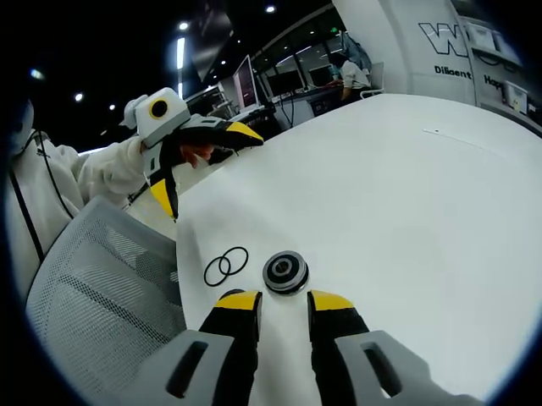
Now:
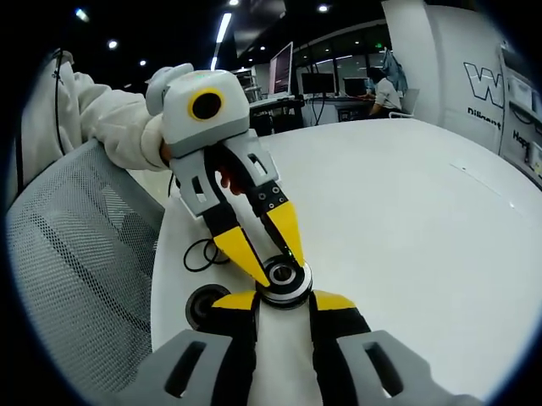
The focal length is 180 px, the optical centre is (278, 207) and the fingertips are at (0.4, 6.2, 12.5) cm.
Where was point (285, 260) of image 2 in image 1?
[283, 256]
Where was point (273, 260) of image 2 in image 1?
[273, 258]
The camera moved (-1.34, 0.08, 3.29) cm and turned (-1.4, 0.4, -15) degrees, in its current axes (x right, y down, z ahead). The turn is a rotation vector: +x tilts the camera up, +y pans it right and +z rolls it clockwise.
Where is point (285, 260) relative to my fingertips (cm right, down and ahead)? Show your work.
Match in image 1: (283, 256)
Lens distortion: too large to triangulate
Depth by eye ≈ 13.2 cm
Right of the camera = (x - centre x) * depth / focal length = (285 - 278) * 13.2 / 180 = 0.5 cm
Down from the camera = (y - centre y) * depth / focal length = (260 - 207) * 13.2 / 180 = 3.9 cm
From the fingertips = (right, down, depth) - fingertips = (0.5, 3.9, 13.2) - (0.4, 6.2, 12.5) = (0.1, -2.3, 0.7) cm
If I closed now, would that point be between the fingertips? no
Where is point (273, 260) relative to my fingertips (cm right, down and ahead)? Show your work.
Match in image 1: (273, 258)
Lens distortion: small
Without the rotation = (273, 258) rotated by (1.4, -0.4, 15) degrees = (259, 250)
Disparity in x = 259 - 273 = -14 px
Pixels from centre = 259 - 278 = -19 px
Depth = (focal length * move right - pixels from centre * move ahead) / disparity = (180 * (-1.34) - (-19) * 3.29) / (-14) = (-241.2 - (-62.51)) / (-14) = -178.69 / (-14) = 12.8 cm
Right of the camera ≈ -0.4 cm
Down from the camera ≈ 3.9 cm
From the fingertips = (right, down, depth) - fingertips = (-0.4, 3.9, 12.8) - (0.4, 6.2, 12.5) = (-0.8, -2.3, 0.3) cm
If I closed now, would that point be between the fingertips? no
